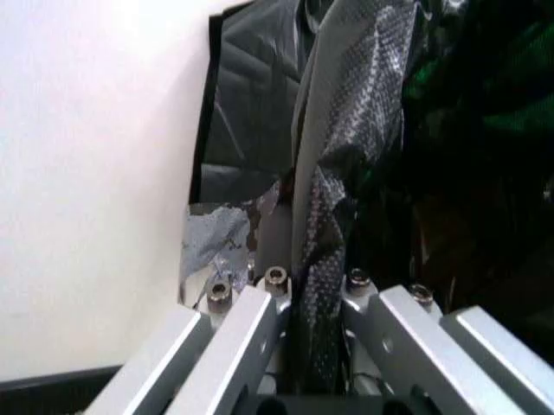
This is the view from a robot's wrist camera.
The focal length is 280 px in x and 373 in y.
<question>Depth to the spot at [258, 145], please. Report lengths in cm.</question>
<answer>43.0</answer>
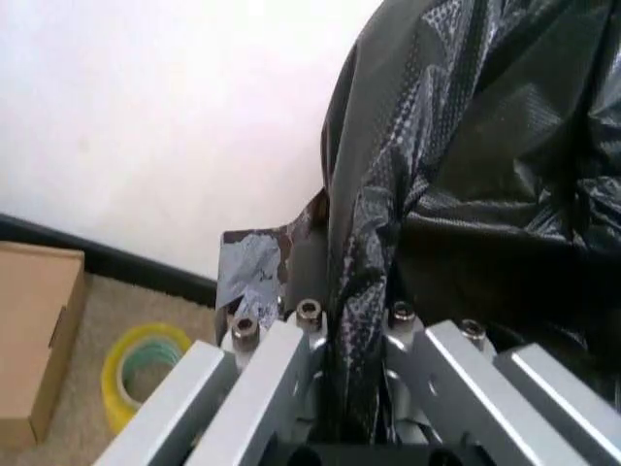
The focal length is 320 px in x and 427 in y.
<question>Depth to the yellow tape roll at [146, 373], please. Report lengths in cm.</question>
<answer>45.9</answer>
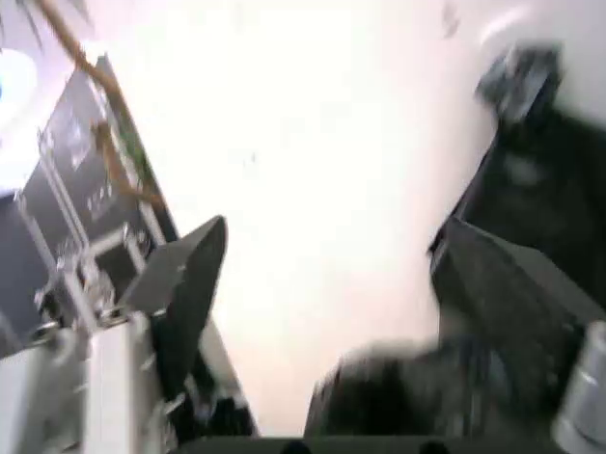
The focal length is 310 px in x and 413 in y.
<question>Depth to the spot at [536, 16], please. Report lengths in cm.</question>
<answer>35.3</answer>
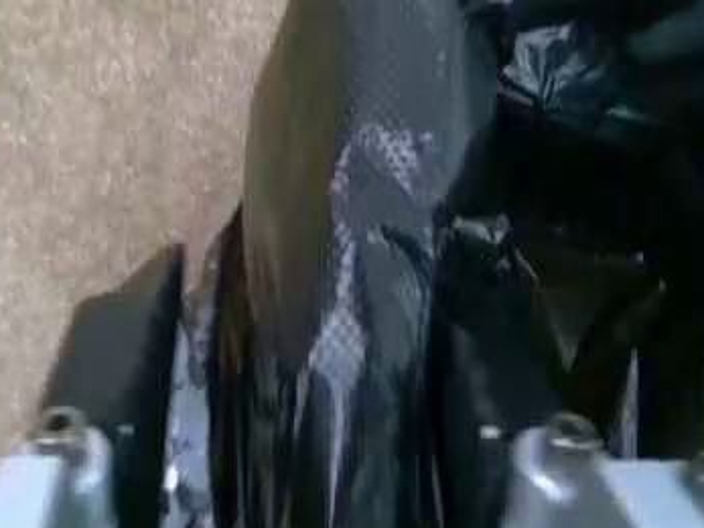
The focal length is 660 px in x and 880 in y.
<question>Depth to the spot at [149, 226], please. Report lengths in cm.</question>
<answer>36.0</answer>
